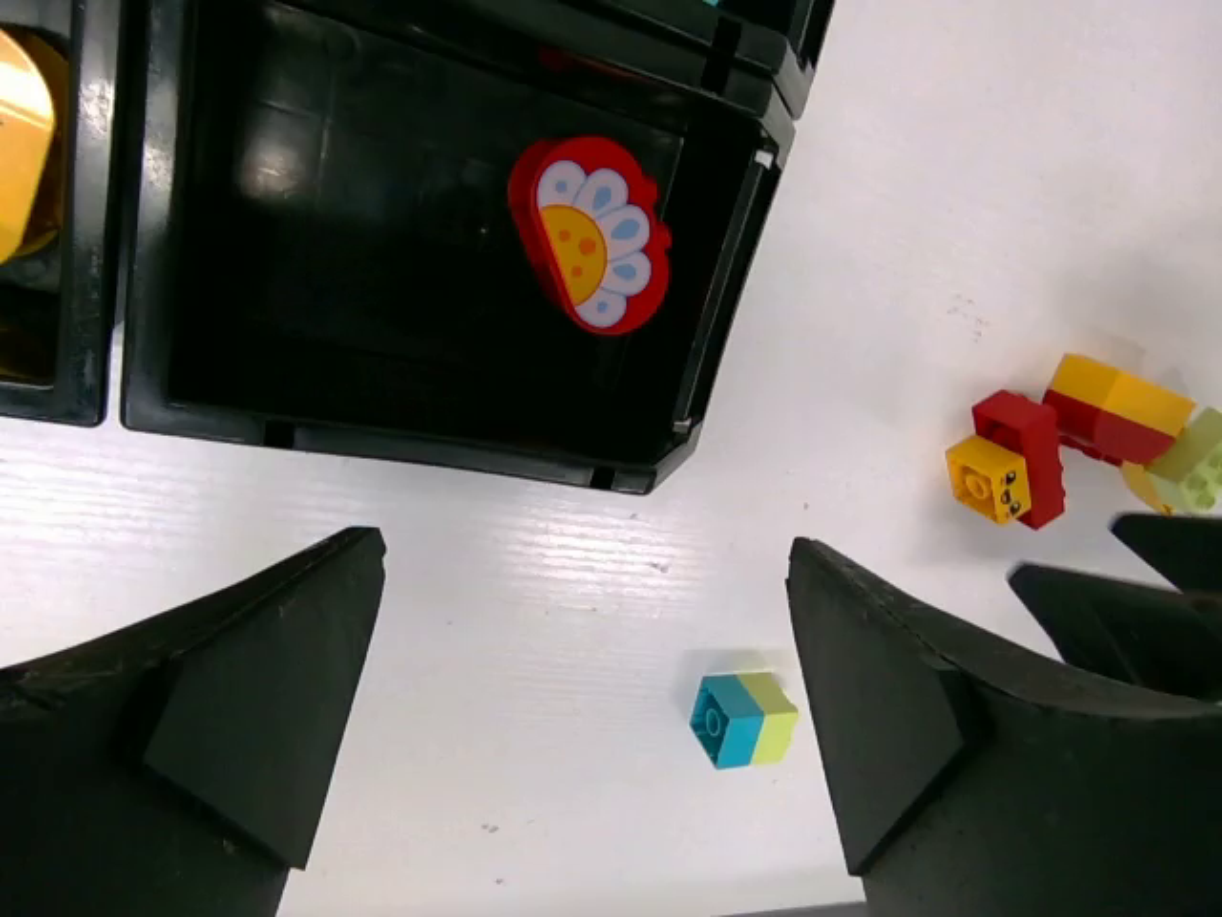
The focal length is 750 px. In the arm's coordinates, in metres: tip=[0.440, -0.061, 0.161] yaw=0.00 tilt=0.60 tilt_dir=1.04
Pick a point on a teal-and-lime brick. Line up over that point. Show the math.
Teal-and-lime brick: pixel (745, 717)
Going straight down, the gripper lands at: (504, 430)
Offset right in the picture ~ 0.117 m
Offset up in the picture ~ -0.172 m
Picture right, in the arm's axes = (cos(yaw), sin(yaw)) = (cos(0.00), sin(0.00)) = (1.000, 0.000)
Picture up, in the arm's axes = (-sin(yaw), cos(yaw)) = (0.000, 1.000)
Move = offset right * picture right + offset up * picture up = 0.117 * (1.000, 0.000) + (-0.172) * (0.000, 1.000) = (0.117, -0.172) m
Target = tip + move = (0.440, -0.061) + (0.117, -0.172) = (0.557, -0.233) m
Distance to move = sqrt(0.117**2 + (-0.172)**2) = 0.208 m
Lined up before the move (within 0.02 m)? 0.208 >= 0.02, so no
